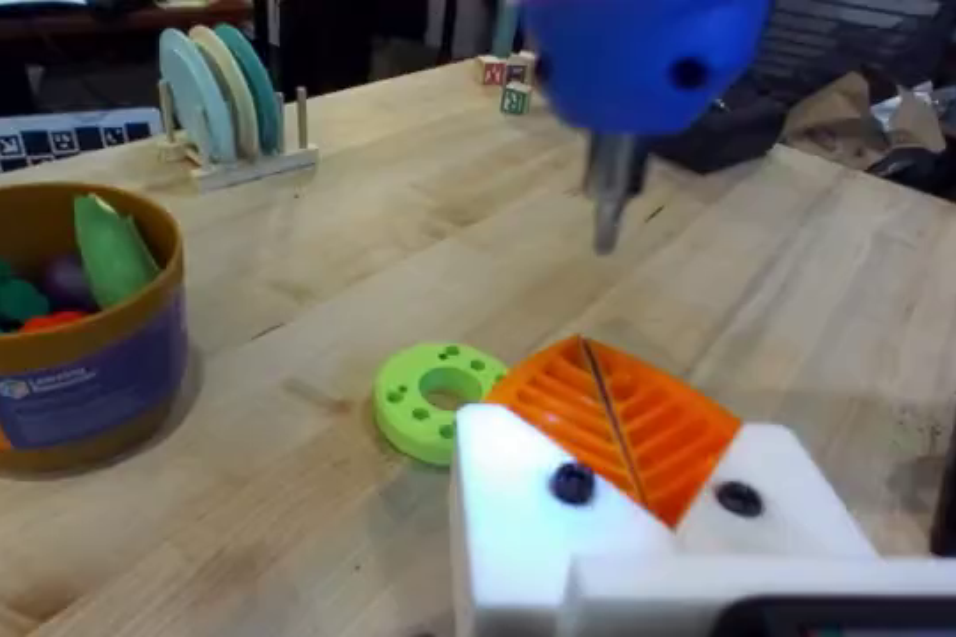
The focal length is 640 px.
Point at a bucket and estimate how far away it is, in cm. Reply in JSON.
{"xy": [48, 399], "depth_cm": 28.7}
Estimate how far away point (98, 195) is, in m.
0.364
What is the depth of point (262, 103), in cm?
56.8
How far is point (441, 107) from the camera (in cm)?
81.8
